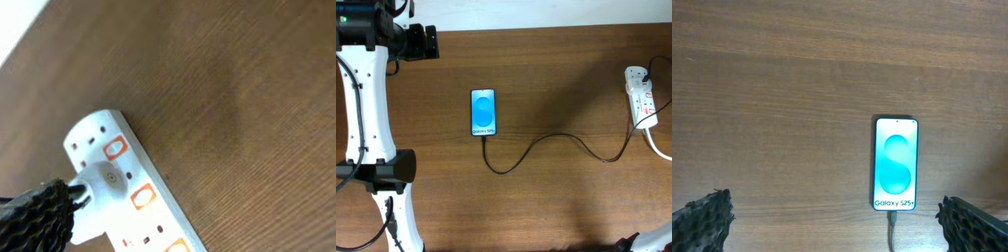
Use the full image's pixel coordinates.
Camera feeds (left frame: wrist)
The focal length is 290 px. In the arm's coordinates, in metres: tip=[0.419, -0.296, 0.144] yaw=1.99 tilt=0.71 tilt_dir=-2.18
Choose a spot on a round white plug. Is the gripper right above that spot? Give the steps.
Round white plug: pixel (106, 178)
Where the gripper would land: (291, 163)
Offset right in the image ~ -0.146 m
Offset up in the image ~ -0.015 m
Image right, in the arm's axes = (cos(yaw), sin(yaw)) = (cos(1.99), sin(1.99)) = (-0.407, 0.913)
Image up, in the arm's axes = (-sin(yaw), cos(yaw)) = (-0.913, -0.407)
Move = offset right * image right + offset up * image up = -0.146 * (-0.407, 0.913) + (-0.015) * (-0.913, -0.407) = (0.073, -0.127) m
Target = tip + move = (0.419, -0.296) + (0.073, -0.127) = (0.492, -0.423) m
Distance to move = sqrt(0.073**2 + (-0.127)**2) = 0.146 m
Lined up (within 0.02 m)? 0.146 >= 0.02, so no
